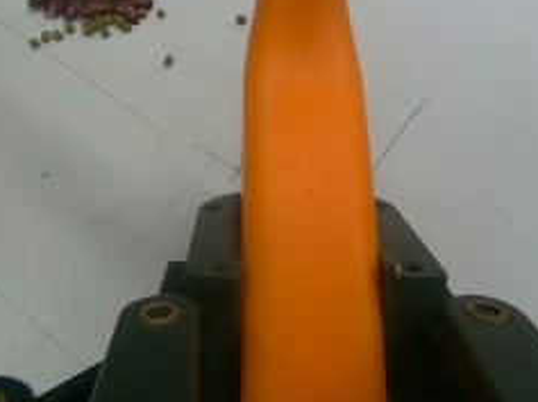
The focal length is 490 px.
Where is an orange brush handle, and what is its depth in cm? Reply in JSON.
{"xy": [314, 382], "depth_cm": 7.5}
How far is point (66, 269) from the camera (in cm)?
18.6
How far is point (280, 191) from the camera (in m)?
0.087
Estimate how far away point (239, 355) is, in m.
0.081
